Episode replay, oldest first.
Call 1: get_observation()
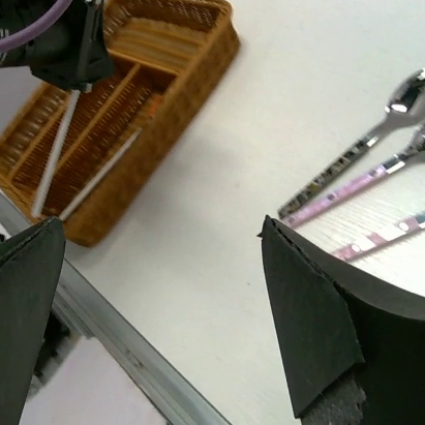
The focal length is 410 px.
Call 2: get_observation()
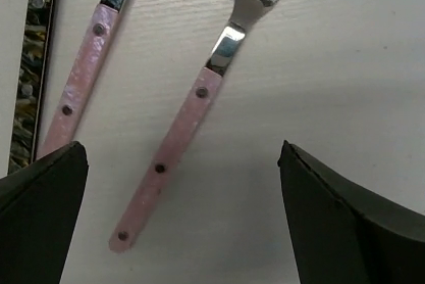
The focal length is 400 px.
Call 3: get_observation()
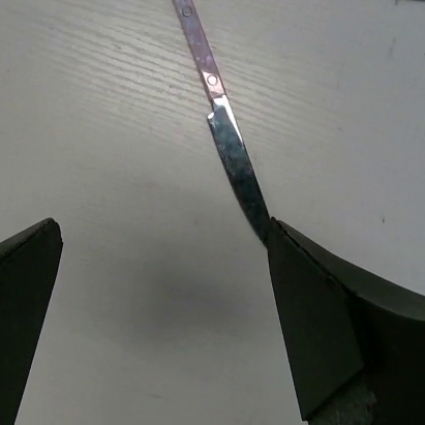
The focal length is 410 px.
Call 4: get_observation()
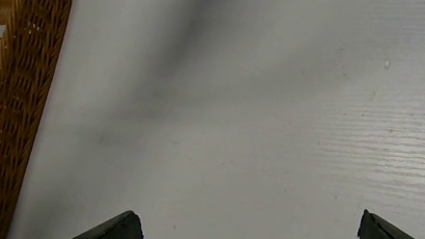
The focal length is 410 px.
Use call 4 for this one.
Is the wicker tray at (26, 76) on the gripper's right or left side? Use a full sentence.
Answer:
The lateral correction needed for the wicker tray at (26, 76) is to the left.
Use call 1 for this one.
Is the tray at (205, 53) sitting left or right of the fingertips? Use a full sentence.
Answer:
Relative to the end effector, the tray at (205, 53) falls on the right.
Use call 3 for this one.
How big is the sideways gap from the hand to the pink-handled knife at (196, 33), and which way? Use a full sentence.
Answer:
The sideways correction needed to align the end effector with the pink-handled knife at (196, 33) is 0.015 meters to the right.
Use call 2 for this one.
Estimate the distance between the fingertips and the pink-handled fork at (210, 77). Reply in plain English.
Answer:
Straight-line range from the fingertips to the pink-handled fork at (210, 77): 0.069 meters.
